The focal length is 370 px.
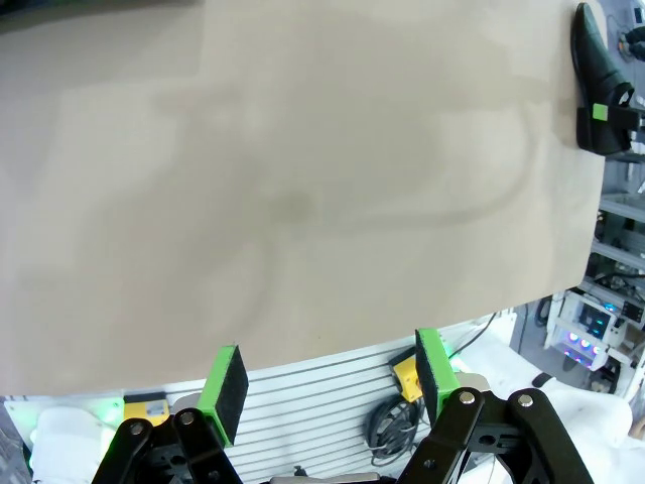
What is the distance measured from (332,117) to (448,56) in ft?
0.571

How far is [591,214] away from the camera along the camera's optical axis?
1.948 ft

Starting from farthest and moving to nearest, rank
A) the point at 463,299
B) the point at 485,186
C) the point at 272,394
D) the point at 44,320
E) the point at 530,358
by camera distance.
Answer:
the point at 530,358, the point at 272,394, the point at 463,299, the point at 485,186, the point at 44,320

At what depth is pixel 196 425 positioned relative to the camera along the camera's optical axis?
0.089m

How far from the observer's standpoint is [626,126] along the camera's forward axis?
0.368 m

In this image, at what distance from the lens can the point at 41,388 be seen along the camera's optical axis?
1.030 ft

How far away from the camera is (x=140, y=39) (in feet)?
0.866

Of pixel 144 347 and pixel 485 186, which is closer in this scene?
pixel 144 347

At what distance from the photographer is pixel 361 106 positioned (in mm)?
364

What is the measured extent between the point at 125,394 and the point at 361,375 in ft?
1.374

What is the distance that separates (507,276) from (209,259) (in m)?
0.447

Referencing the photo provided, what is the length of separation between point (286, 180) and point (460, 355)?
55.7 cm

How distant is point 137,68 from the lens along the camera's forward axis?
0.893 ft

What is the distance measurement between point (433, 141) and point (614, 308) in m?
2.243

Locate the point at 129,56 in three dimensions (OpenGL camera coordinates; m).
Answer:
(-0.175, 0.172, -0.266)

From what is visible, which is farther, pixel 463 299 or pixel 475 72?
pixel 463 299

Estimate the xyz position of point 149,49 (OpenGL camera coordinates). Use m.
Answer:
(-0.158, 0.179, -0.271)

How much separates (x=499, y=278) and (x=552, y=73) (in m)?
0.345

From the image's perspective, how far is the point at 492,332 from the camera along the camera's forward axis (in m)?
0.736

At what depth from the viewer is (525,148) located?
47.1 cm

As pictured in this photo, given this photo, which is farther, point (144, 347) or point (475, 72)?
point (475, 72)

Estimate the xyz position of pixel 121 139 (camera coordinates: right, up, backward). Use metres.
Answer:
(-0.184, 0.098, -0.287)

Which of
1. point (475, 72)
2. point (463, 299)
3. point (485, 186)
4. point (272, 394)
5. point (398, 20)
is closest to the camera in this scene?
point (398, 20)
